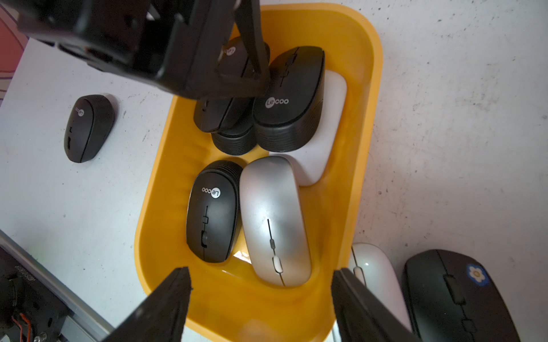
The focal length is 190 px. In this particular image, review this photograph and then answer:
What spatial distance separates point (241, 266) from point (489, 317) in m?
0.188

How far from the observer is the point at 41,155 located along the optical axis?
1.027ft

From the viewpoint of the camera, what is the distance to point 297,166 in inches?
7.01

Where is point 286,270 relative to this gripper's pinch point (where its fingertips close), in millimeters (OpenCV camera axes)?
(17, 29, 70)

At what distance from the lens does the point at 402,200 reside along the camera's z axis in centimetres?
17.4

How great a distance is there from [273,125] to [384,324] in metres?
0.126

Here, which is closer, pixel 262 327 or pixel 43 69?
pixel 262 327

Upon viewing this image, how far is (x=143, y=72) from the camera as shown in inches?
2.82

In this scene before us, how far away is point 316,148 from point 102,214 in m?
0.291

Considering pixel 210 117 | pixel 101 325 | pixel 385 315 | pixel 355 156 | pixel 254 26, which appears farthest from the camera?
pixel 101 325

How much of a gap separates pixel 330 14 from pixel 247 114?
0.102m

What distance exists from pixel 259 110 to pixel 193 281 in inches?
6.13

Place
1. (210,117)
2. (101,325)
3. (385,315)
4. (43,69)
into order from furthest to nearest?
1. (43,69)
2. (101,325)
3. (210,117)
4. (385,315)

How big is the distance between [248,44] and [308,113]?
6.4 cm

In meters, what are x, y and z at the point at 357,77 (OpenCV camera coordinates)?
(0.081, -0.077, 0.170)

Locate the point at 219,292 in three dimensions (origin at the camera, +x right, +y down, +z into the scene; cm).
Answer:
(-4.2, 10.2, 17.3)

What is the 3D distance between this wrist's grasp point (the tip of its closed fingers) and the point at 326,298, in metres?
0.063

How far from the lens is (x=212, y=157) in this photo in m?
0.225

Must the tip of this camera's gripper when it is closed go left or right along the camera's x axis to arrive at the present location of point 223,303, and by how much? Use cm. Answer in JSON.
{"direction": "left", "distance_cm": 3.6}

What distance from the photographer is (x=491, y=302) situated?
5.14 inches

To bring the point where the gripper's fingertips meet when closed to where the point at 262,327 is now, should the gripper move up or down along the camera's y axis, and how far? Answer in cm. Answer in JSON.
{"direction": "down", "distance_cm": 6.1}

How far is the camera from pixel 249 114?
0.191m

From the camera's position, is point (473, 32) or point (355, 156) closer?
point (355, 156)

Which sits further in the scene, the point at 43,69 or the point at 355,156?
the point at 43,69

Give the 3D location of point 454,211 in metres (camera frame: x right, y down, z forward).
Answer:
(0.161, 0.032, 0.163)

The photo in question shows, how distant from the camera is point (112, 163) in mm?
270

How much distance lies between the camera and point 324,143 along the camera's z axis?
0.573ft
